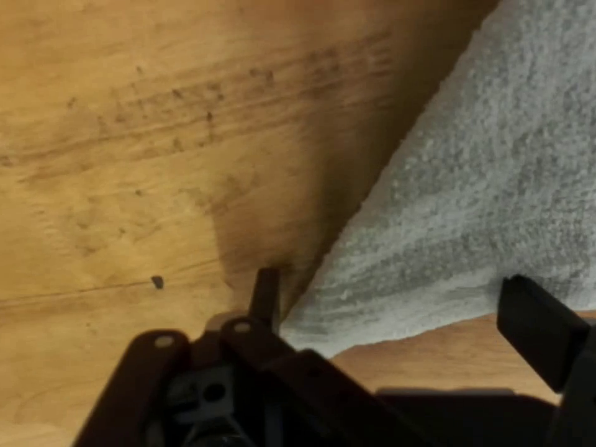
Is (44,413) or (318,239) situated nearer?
(318,239)

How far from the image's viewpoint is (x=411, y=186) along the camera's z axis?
0.130 meters

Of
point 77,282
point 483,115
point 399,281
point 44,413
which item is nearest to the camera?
point 483,115

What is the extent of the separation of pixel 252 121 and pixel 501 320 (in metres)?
0.108

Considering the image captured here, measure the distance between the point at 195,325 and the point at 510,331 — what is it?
0.114 m

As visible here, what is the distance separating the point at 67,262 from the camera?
0.169 m

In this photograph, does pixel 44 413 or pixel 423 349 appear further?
pixel 44 413

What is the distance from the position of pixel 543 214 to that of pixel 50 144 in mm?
155

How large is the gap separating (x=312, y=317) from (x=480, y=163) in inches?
2.92

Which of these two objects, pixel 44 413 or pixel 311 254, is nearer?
pixel 311 254

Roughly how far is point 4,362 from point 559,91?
233 mm

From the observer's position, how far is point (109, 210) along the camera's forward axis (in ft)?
0.511

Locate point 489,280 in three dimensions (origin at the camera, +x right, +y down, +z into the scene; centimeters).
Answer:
(6.2, 1.9, 14.7)

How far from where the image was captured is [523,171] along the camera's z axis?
12.7 centimetres

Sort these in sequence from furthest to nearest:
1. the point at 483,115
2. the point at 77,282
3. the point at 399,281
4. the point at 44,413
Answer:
the point at 44,413 > the point at 77,282 > the point at 399,281 > the point at 483,115

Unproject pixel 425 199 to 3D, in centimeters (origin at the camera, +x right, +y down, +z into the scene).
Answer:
(3.7, -0.7, 13.1)

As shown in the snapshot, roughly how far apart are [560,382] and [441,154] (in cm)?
7.1

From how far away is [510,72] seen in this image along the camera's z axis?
0.114 meters

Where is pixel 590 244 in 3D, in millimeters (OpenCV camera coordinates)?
(89, 7, 137)

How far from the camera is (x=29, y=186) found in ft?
0.513

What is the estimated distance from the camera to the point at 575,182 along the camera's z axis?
5.06 inches

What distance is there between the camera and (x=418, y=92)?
0.124 meters

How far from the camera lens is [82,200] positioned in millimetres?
155
